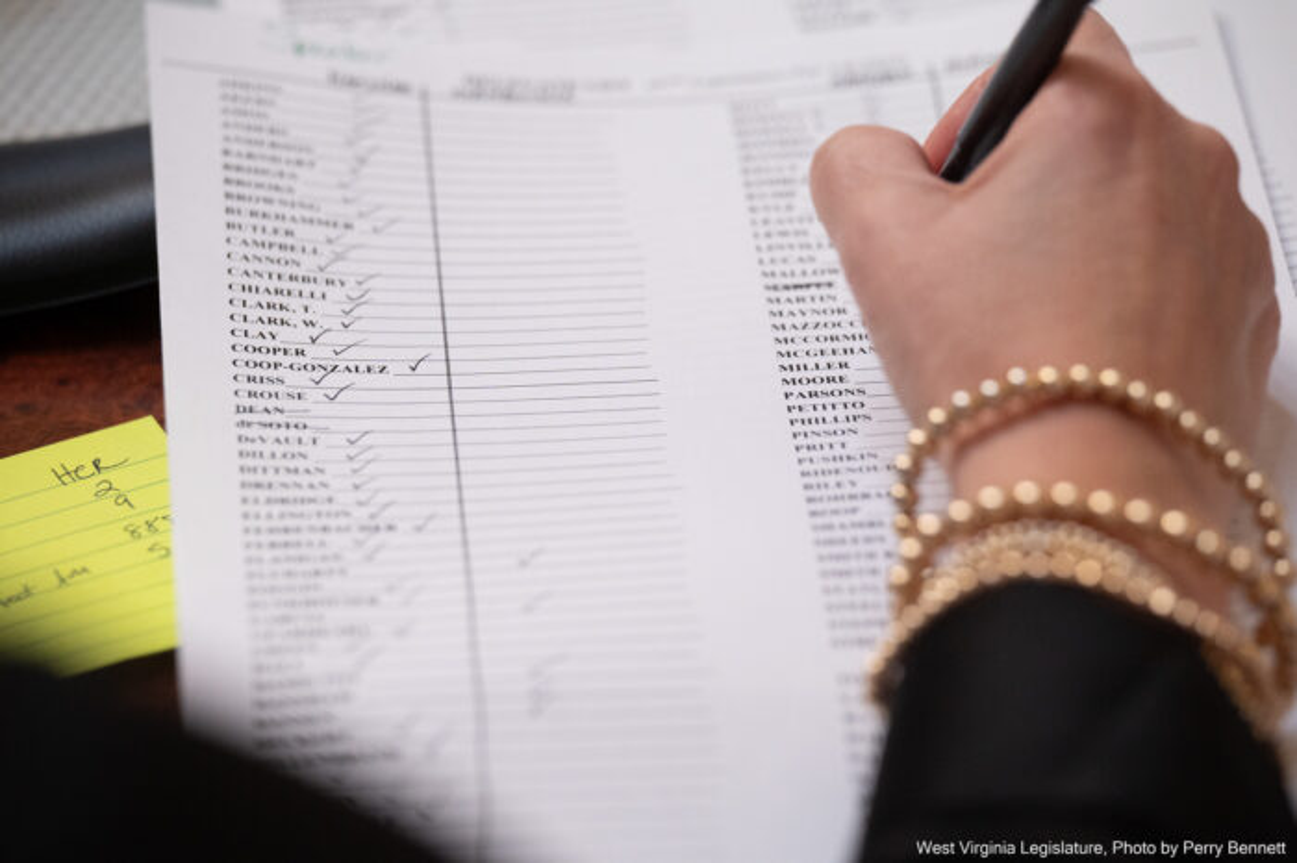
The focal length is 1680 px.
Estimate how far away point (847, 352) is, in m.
0.38
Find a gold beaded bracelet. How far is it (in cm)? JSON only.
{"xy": [1088, 573], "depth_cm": 28.7}
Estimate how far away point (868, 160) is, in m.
0.36
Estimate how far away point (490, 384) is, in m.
0.37
